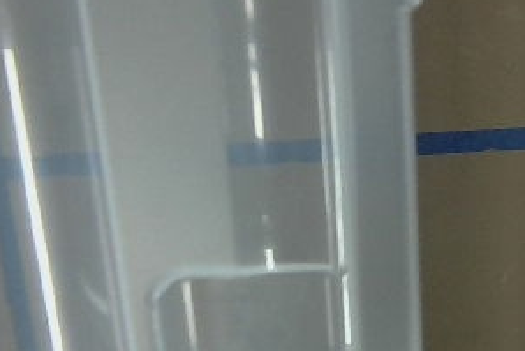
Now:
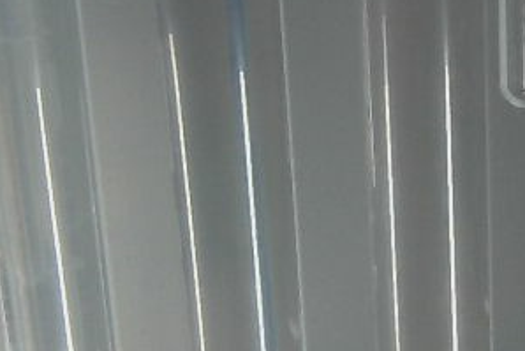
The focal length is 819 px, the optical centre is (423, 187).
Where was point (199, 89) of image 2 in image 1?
out of view
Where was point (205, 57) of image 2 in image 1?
out of view
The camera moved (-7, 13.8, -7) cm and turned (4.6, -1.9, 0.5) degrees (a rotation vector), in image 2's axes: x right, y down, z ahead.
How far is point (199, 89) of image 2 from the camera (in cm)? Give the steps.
In image 1: out of view, so can't triangulate
Estimated depth: about 43.2 cm
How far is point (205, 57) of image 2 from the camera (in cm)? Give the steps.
In image 1: out of view, so can't triangulate
Estimated depth: about 42.9 cm
